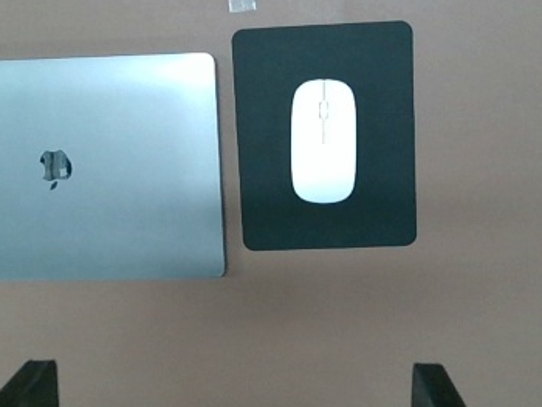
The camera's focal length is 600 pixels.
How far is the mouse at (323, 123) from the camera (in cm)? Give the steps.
Actual size ≈ 11.5 cm
Endpoints: (323, 79), (323, 203)
Size in the image = 203 - 79 = 124 px
Distance from the camera = focal length × actual size / size in the image = 600 × 11.5 / 124 = 55.6 cm
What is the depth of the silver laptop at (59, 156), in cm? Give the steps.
Actual size ≈ 21.0 cm
Endpoints: (56, 60), (64, 279)
Size in the image = √((64 - 56)² + (279 - 60)²) = 219 px
Distance from the camera = focal length × actual size / size in the image = 600 × 21.0 / 219 = 57.5 cm
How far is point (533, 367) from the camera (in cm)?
57.3
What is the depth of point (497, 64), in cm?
53.9
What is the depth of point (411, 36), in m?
0.539
